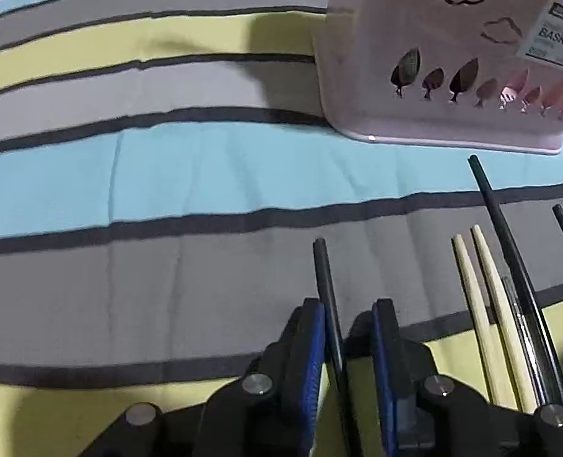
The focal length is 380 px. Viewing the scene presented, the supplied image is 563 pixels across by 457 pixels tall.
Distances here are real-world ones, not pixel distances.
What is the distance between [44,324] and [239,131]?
4.37 inches

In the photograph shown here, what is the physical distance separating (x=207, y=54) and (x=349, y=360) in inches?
6.48

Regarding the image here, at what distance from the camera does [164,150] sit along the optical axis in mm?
153

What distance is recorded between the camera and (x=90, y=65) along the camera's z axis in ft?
0.588

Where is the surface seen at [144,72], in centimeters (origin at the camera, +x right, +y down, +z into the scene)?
(-7.3, -7.9, 17.7)

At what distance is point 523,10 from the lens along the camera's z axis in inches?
4.12

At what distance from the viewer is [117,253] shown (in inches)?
5.10

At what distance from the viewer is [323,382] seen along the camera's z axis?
0.113 m

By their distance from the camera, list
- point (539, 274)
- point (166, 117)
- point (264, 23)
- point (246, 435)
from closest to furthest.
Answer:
1. point (246, 435)
2. point (539, 274)
3. point (166, 117)
4. point (264, 23)

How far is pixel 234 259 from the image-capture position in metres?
0.132

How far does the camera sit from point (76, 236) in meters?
0.131

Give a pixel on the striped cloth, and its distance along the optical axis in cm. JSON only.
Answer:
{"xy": [103, 172], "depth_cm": 14.6}

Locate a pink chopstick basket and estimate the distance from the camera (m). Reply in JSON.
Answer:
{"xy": [475, 36], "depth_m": 0.119}

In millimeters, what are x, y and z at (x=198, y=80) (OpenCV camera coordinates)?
(-43, -72, 176)

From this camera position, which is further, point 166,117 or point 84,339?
point 166,117

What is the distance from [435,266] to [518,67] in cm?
9.5

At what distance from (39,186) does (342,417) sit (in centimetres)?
14.8

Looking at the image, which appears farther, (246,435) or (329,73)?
(329,73)

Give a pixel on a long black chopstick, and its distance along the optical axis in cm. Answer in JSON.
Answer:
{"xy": [500, 221], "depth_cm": 14.4}

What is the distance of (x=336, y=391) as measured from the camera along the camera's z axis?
4.40 inches

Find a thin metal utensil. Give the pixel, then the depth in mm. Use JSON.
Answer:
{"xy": [521, 333], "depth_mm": 121}
